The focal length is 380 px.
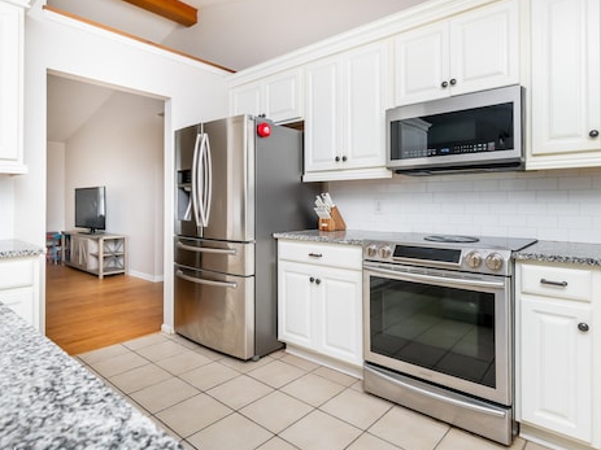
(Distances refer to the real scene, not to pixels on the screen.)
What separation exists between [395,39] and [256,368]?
2.40 metres

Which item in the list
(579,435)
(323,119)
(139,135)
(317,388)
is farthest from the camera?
(139,135)

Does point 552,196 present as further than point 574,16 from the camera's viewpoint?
Yes

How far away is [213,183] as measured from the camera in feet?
9.24

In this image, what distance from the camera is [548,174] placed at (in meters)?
2.17

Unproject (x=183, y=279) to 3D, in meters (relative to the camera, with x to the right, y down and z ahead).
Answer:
(-0.95, 0.44, 3.12)

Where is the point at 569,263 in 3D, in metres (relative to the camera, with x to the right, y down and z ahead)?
(1.18, 0.17, 1.64)

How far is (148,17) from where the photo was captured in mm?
4251

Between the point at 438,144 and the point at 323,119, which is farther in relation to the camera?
the point at 323,119

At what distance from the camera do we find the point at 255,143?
8.82 feet

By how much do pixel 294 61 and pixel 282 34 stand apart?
82cm

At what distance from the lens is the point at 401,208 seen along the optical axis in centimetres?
280

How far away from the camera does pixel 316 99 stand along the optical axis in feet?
9.33

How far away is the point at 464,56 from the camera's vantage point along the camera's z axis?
6.97 ft

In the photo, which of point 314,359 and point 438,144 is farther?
point 314,359

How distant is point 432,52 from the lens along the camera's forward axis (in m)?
2.25

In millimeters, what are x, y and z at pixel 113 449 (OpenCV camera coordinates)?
(-202, 242, 420)

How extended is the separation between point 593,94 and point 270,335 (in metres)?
2.45

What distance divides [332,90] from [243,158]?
0.83 m

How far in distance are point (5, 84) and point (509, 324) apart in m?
2.92

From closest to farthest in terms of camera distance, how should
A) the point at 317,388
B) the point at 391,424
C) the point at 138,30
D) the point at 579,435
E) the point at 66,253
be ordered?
the point at 579,435, the point at 391,424, the point at 317,388, the point at 138,30, the point at 66,253

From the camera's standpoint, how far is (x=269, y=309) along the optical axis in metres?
2.86

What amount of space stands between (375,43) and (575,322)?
1995 millimetres
